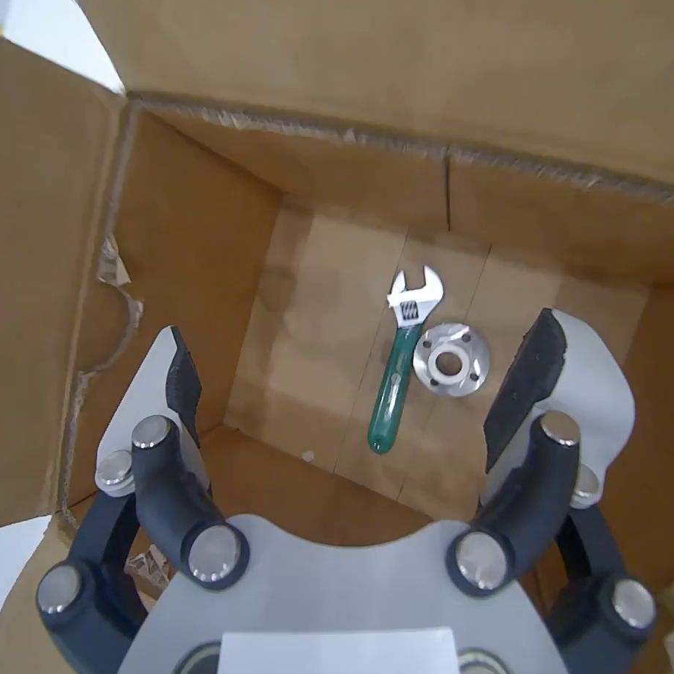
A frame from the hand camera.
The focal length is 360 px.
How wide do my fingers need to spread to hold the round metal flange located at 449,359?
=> 2.2 in
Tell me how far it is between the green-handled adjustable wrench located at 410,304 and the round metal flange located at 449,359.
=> 2.0 in
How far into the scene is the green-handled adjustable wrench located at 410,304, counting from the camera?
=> 10.6 in
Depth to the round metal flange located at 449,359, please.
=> 10.4 in
